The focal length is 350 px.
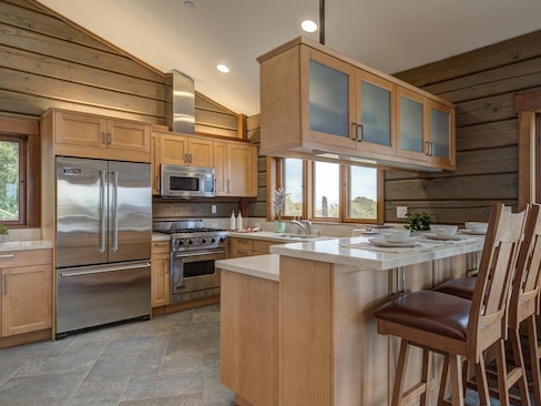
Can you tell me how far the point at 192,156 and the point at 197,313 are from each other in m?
1.98

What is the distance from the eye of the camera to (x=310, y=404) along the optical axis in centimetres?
160

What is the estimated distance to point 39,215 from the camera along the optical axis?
12.7ft

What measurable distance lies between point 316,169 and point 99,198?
8.48 feet

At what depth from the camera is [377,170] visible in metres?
3.65

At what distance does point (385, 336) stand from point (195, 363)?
1.67m

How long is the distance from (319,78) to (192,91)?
314 cm

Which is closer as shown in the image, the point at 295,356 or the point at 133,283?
the point at 295,356

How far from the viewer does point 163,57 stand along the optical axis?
4437mm

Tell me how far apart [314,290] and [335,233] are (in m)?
2.55

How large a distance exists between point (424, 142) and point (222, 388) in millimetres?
2353

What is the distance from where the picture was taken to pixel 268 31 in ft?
11.1

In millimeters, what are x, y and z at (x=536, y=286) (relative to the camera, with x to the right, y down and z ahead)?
(1428, 450, 1802)

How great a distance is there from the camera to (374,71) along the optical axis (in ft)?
7.46

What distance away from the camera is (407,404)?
1789 mm

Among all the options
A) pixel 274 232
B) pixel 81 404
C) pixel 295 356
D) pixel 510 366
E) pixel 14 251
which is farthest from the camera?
pixel 274 232

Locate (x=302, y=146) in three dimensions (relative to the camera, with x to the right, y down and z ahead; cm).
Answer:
(18, -31, 193)

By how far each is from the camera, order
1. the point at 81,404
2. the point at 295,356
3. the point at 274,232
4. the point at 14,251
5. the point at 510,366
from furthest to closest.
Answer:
the point at 274,232 > the point at 14,251 > the point at 510,366 > the point at 81,404 > the point at 295,356

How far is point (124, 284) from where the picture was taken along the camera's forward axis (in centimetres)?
380

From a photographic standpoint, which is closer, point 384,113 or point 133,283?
point 384,113

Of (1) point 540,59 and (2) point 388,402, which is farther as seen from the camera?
(1) point 540,59

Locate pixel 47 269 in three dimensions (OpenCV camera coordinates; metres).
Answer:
(-2.14, 0.63, 3.45)

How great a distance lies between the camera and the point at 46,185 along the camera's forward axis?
3654mm
